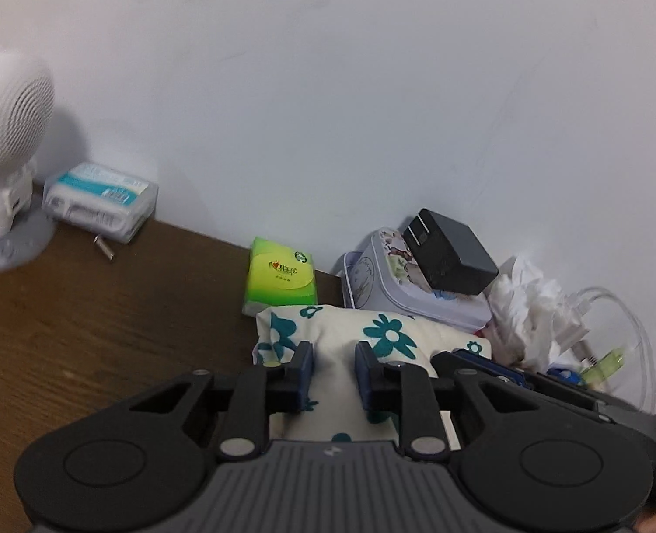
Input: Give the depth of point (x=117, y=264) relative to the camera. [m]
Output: Point (x=117, y=264) sits about 0.172 m away.
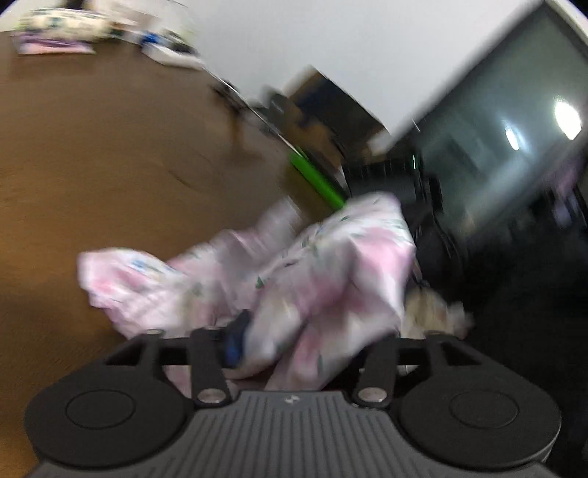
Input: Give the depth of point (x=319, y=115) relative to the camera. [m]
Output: Point (x=319, y=115) sits about 0.928 m away.
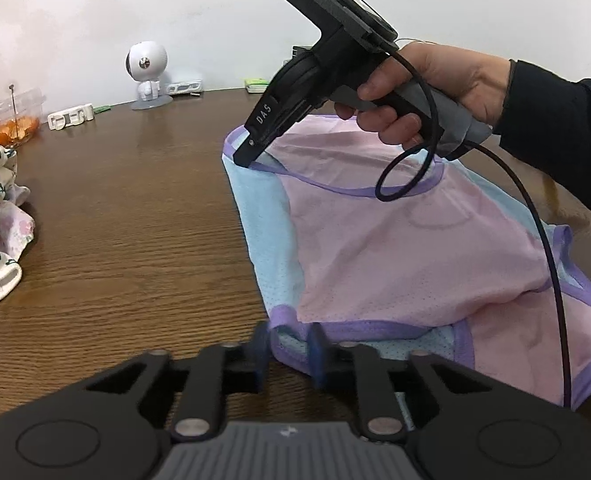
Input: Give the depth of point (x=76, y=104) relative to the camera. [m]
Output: Point (x=76, y=104) sits about 0.562 m away.
